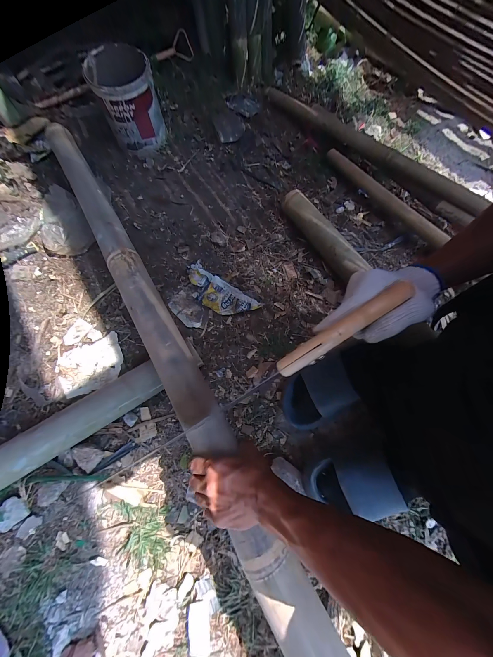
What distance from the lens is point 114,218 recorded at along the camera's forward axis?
1.906 ft

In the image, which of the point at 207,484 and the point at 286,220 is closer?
the point at 207,484

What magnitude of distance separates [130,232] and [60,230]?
6.91 inches

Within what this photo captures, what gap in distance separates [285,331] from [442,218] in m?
0.616

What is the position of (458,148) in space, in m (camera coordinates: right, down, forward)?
(0.800, -0.679, 0.900)

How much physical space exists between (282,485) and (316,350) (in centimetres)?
17.5

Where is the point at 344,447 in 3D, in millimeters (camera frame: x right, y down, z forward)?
(204, 248, 495)

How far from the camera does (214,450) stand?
362 millimetres

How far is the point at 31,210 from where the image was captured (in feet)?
2.333

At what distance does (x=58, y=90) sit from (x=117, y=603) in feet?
5.089

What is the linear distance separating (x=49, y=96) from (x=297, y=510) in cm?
147.3

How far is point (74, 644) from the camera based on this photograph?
38.5 cm

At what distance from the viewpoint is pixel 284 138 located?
87.6 centimetres

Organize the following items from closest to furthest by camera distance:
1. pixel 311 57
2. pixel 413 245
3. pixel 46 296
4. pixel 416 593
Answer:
pixel 416 593 < pixel 46 296 < pixel 413 245 < pixel 311 57

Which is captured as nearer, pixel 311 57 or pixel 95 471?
pixel 95 471

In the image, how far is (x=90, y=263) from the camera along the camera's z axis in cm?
65.9

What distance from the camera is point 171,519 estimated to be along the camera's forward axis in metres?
0.449

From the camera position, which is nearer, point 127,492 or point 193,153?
point 127,492

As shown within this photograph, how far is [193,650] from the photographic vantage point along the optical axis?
0.372 metres

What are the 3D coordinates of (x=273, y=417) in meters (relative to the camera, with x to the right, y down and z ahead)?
(0.059, 0.192, 0.515)

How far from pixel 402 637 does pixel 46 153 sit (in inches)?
50.35

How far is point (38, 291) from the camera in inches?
24.51

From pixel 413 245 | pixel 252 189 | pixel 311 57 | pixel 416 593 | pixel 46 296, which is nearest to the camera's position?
pixel 416 593
